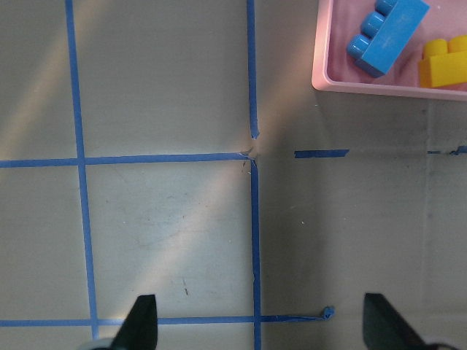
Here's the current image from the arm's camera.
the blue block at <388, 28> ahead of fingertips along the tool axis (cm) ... 27.3
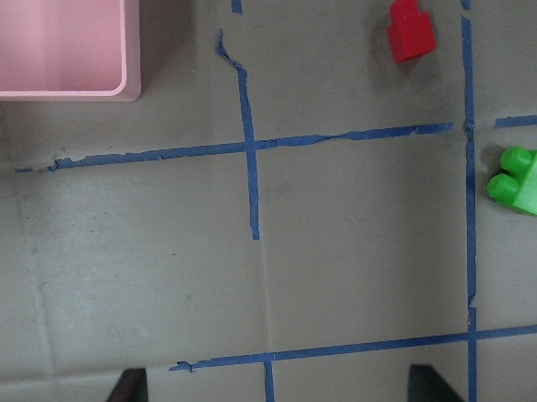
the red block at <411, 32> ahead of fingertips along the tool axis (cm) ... 27.6
